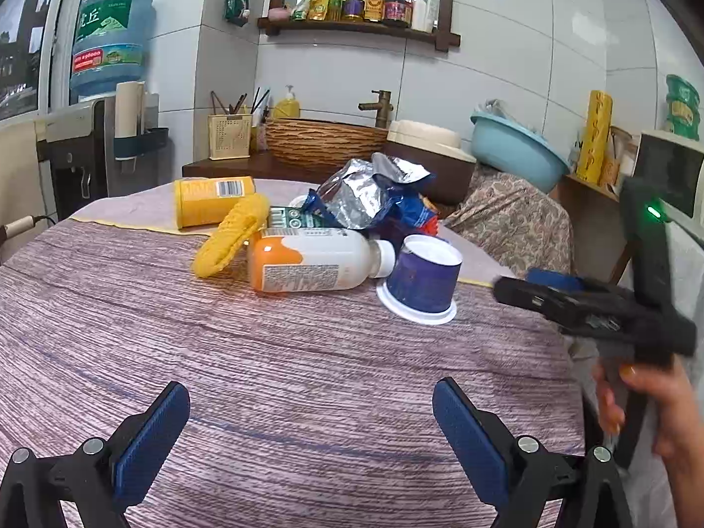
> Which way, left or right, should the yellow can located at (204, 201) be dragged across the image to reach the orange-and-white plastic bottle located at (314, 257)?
right
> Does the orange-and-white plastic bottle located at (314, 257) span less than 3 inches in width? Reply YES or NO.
YES
